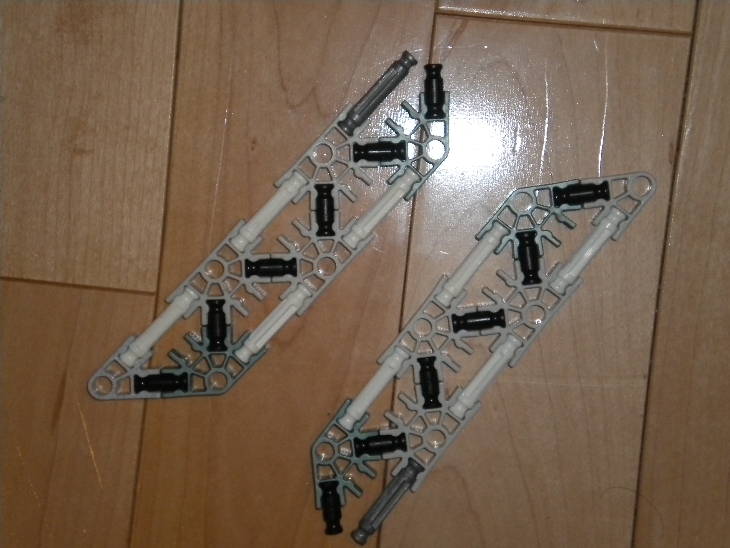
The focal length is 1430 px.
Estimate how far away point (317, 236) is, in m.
0.470
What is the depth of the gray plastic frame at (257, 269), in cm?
47.4
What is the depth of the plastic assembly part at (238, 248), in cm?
47.4
